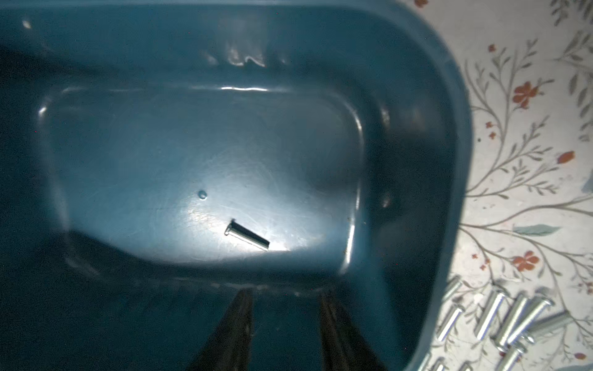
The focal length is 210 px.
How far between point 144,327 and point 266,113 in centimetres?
15.7

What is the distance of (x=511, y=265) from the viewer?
0.483 ft

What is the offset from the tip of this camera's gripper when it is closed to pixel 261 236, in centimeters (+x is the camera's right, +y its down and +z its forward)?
(-2.1, -1.4, 5.5)

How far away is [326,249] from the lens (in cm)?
15.0

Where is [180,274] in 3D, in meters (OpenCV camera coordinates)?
(-0.084, 0.066, 0.162)

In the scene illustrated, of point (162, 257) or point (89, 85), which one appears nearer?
point (89, 85)

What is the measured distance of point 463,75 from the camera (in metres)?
0.123

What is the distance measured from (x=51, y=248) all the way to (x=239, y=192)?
14.5 centimetres

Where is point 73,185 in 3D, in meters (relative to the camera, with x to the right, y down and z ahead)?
(-0.153, 0.002, 0.148)

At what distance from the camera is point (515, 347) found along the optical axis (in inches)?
6.25

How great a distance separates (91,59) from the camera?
118 mm

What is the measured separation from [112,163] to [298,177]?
0.128 metres

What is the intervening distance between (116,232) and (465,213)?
25.1 centimetres

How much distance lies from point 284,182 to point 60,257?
176 mm

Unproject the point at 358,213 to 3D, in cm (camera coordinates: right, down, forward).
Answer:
(4.8, 2.0, 14.3)

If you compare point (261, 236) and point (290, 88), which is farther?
point (261, 236)

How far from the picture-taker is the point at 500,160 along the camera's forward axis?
0.132 m

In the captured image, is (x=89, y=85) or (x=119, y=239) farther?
(x=119, y=239)

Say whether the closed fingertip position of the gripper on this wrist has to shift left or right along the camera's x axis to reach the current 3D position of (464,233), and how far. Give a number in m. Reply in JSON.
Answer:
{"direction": "right", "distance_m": 0.122}

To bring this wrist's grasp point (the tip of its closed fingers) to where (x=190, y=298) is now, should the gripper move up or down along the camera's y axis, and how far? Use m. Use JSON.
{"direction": "down", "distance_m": 0.031}

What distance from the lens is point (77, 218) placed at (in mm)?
154

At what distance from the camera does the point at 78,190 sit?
0.488ft

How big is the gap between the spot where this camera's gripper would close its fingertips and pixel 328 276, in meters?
0.067

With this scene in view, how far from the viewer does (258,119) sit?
0.436 ft

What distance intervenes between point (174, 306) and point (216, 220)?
68 mm
